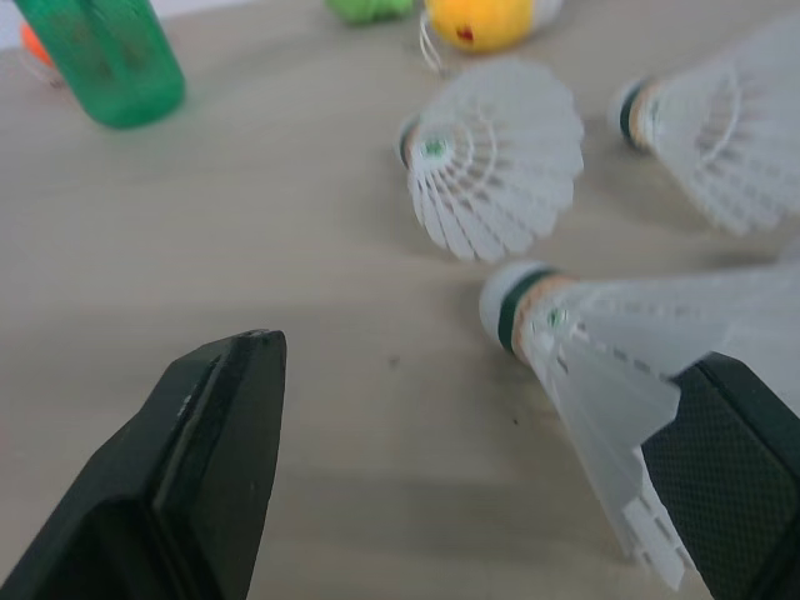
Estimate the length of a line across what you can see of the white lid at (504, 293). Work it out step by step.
Physical size ≈ 2.1 cm
Edges: (483, 326), (526, 261)
Size in pixels = √((526 − 483)² + (326 − 261)²) = 78 px
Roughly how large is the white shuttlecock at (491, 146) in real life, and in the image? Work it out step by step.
Physical size ≈ 6.4 cm
Edges: (466, 71), (525, 249)
Size in pixels = √((525 − 466)² + (249 − 71)²) = 188 px
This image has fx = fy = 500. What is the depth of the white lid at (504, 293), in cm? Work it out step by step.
Distance = focal length × physical size / size in pixels = 500 × 2.1 / 78 = 13.5 cm
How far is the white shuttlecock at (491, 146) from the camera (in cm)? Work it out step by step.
Distance = focal length × physical size / size in pixels = 500 × 6.4 / 188 = 17.0 cm
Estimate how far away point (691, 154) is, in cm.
14.7
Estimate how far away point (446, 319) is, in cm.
14.4
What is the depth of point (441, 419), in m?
0.120
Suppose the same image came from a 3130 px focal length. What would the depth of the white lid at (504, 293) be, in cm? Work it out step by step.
Distance = focal length × physical size / size in pixels = 3130 × 2.1 / 78 = 84.3 cm
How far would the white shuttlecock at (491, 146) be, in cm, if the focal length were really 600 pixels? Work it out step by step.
Distance = focal length × physical size / size in pixels = 600 × 6.4 / 188 = 20.4 cm
